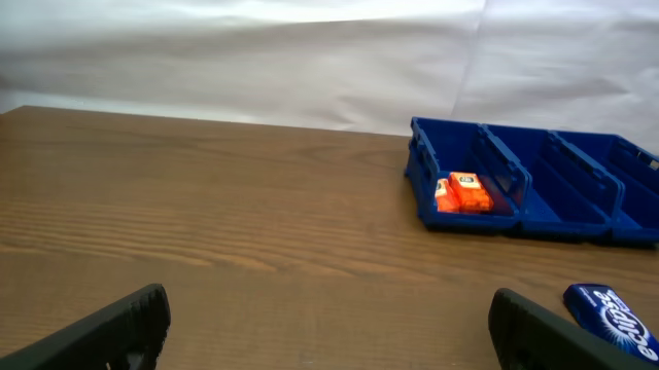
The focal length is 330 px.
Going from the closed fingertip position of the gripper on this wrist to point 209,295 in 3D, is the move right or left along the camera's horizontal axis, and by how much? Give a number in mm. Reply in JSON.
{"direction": "left", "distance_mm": 100}

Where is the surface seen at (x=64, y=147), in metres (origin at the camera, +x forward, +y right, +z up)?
(0.501, -0.391, 0.058)

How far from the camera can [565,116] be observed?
59.0cm

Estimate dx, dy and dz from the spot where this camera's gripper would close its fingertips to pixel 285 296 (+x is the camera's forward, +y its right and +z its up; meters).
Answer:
(0.205, -0.033, -0.064)

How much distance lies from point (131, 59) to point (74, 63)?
10.7 cm

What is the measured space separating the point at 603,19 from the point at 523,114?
0.169m

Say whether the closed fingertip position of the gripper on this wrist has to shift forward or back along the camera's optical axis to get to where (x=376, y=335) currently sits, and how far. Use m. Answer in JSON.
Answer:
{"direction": "forward", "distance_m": 0.177}

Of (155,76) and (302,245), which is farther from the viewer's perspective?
(155,76)

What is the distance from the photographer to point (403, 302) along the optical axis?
0.997 ft

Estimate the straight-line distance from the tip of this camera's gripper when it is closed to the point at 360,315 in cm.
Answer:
21.0

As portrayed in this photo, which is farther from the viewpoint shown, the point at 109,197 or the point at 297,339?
the point at 109,197

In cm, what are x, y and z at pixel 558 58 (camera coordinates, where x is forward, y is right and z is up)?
(53.6, 38.3, 20.8)

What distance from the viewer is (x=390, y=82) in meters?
0.569

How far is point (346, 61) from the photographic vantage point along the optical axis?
1.816 feet

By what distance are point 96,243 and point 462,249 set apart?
1.279 feet

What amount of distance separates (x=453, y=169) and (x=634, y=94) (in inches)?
14.26

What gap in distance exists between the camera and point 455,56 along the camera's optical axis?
538 mm

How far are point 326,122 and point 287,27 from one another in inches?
6.83

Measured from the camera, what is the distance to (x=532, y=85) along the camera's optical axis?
1.843ft

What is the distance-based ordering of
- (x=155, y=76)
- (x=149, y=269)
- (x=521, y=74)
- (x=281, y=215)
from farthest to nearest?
(x=155, y=76) → (x=521, y=74) → (x=281, y=215) → (x=149, y=269)

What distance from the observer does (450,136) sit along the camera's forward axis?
0.480m

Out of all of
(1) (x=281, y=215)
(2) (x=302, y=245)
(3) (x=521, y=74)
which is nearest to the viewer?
(2) (x=302, y=245)

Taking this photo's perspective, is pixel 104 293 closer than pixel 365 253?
Yes

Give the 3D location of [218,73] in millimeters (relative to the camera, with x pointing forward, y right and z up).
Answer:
(579, -180, 196)

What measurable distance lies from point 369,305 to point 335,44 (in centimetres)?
41.6

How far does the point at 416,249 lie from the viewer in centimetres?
36.5

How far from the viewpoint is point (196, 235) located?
0.359 meters
